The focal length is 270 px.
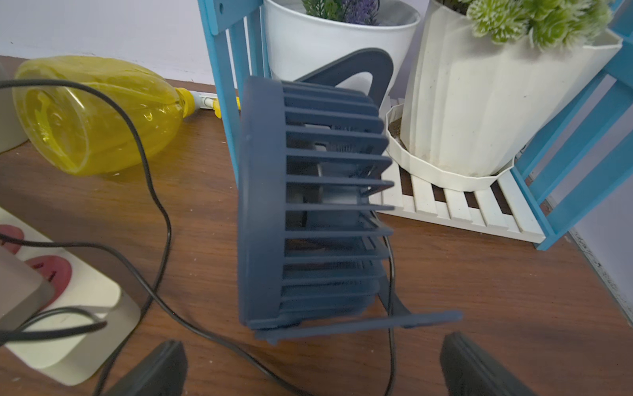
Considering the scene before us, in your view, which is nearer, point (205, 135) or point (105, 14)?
point (205, 135)

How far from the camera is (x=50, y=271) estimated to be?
148 mm

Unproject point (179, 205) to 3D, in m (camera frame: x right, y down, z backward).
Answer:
(-0.121, 0.006, -0.226)

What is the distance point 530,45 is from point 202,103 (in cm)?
31.1

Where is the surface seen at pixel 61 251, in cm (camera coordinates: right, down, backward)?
(-16.2, 3.2, -15.7)

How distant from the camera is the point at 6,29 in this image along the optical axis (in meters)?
0.38

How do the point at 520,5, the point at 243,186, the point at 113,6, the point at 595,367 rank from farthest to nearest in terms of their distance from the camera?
the point at 113,6, the point at 595,367, the point at 520,5, the point at 243,186

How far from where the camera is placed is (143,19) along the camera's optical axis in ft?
1.18

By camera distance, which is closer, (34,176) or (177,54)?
(34,176)

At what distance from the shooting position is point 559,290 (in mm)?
226

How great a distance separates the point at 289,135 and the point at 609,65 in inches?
9.54

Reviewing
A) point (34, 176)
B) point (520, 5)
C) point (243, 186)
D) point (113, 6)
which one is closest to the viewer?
point (243, 186)

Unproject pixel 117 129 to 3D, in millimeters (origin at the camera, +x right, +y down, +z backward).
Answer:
(-161, -51, -204)

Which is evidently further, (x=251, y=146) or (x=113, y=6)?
(x=113, y=6)

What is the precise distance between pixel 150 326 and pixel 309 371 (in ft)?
0.34

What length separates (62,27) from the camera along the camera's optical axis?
1.219 ft

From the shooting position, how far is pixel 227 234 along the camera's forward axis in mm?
213

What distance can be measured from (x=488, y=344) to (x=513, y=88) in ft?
0.54

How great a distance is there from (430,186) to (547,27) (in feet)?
0.43

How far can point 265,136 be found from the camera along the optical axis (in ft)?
0.32

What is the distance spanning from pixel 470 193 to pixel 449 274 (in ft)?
0.29

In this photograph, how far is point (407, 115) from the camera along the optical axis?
0.26 metres

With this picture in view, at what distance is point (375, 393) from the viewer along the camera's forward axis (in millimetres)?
160
